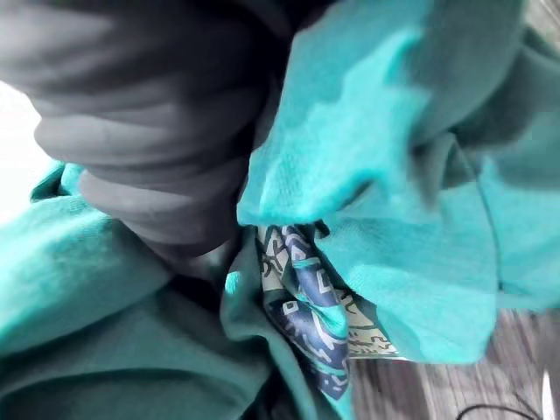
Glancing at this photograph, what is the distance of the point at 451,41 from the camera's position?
5.6 centimetres

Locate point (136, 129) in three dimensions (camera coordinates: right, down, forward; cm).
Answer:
(-3.0, -2.0, 5.9)

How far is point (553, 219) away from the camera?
0.061 m

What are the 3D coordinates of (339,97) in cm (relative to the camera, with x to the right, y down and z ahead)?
(1.5, -2.8, 6.1)

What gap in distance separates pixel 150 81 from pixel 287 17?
0.033 metres

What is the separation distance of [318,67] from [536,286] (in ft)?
0.272

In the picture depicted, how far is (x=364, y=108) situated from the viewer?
60mm

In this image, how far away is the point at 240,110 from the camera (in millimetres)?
62

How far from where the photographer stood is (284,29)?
0.176ft

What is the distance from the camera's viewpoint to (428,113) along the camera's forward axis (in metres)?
0.061

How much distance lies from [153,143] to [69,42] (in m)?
0.022

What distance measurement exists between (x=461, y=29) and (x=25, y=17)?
0.341ft

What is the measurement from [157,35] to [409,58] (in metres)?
0.049

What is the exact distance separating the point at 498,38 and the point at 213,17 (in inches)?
2.47

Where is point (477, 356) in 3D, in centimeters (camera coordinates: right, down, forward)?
(6.4, 4.3, 8.2)

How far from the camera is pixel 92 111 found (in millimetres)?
58

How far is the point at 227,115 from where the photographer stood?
0.200 feet

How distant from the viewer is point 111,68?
0.047 metres
